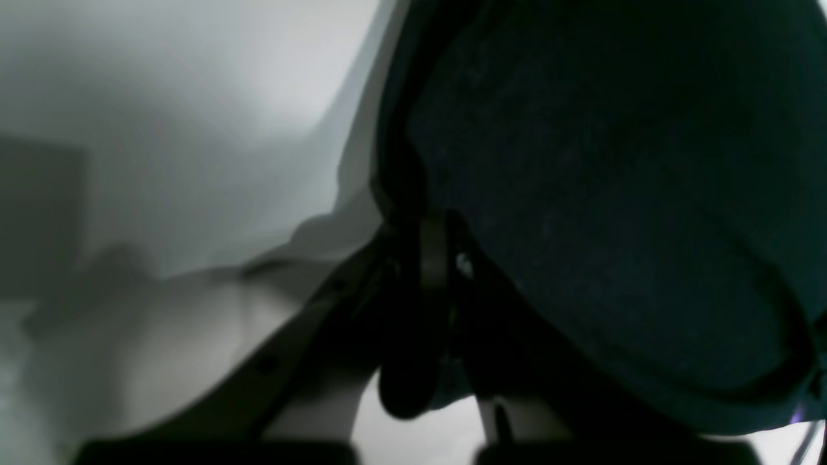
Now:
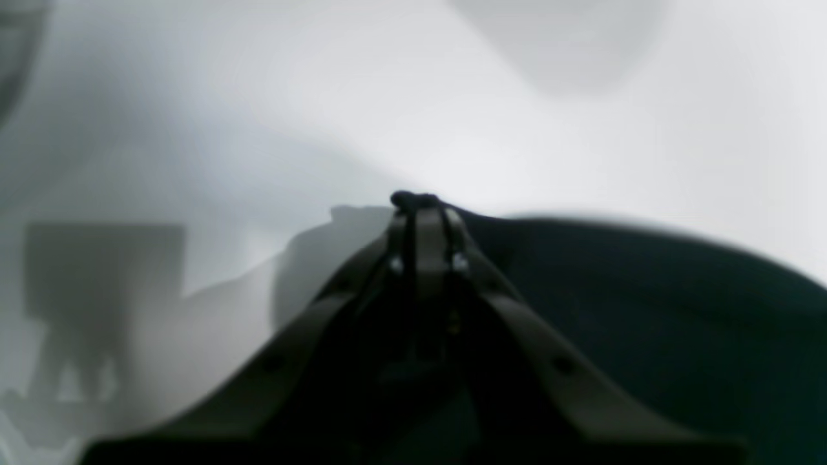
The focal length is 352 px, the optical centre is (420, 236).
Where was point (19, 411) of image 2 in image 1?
out of view
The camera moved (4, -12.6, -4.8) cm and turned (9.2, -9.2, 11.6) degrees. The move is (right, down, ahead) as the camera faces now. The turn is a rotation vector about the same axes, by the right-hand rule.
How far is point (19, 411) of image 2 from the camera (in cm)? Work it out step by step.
Match in image 1: out of view, so can't triangulate
Depth ~ 12.5 cm
